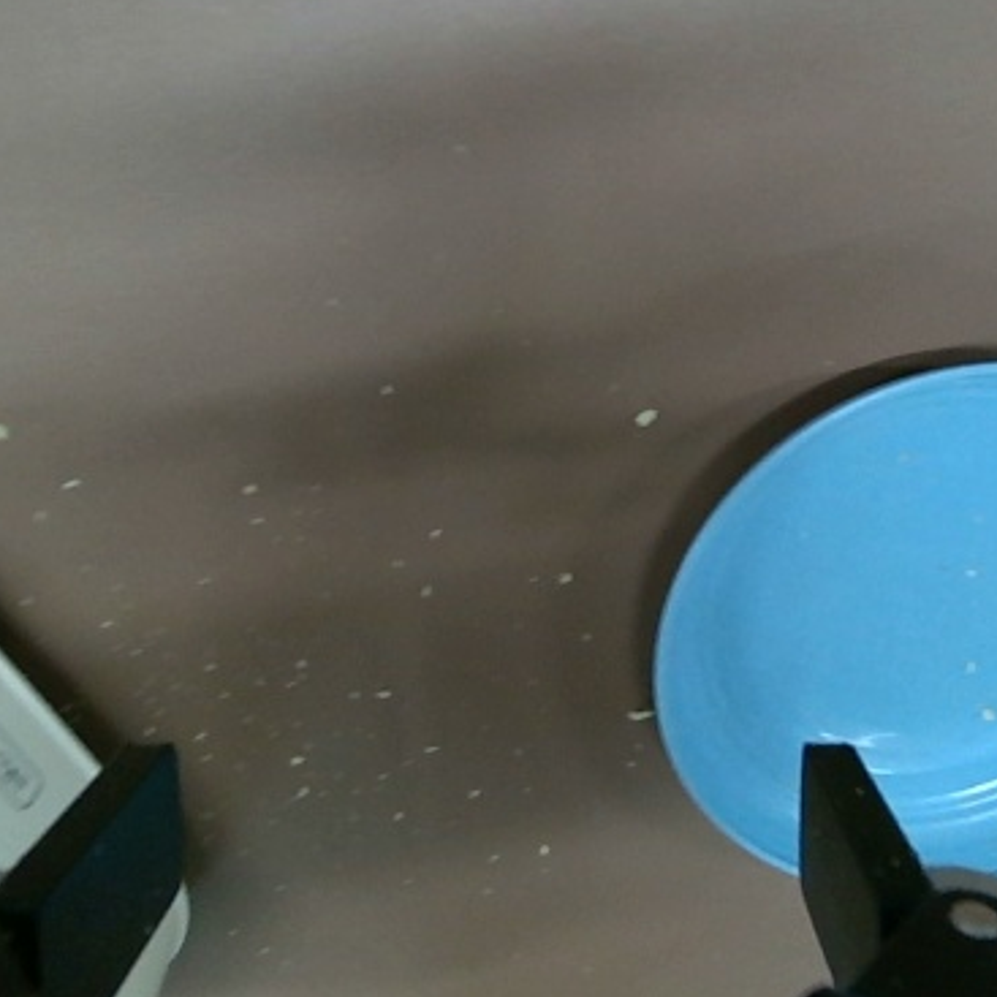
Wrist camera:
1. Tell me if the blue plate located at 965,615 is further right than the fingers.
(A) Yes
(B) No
(A) Yes
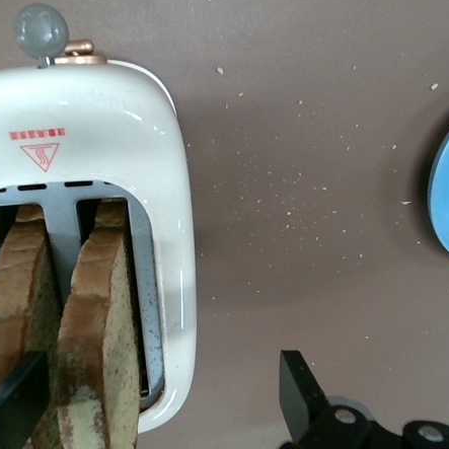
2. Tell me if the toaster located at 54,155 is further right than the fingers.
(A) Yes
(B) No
(B) No
